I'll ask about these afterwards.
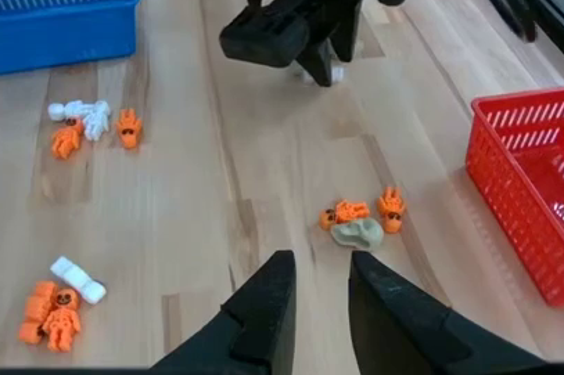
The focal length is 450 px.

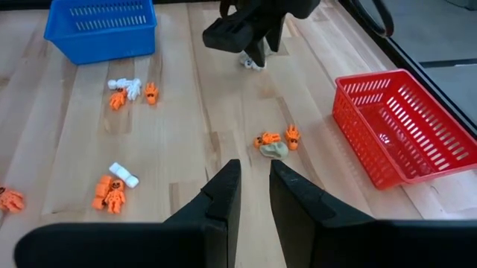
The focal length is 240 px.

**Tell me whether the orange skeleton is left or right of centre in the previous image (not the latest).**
Left.

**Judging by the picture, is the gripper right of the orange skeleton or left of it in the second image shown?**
Right.

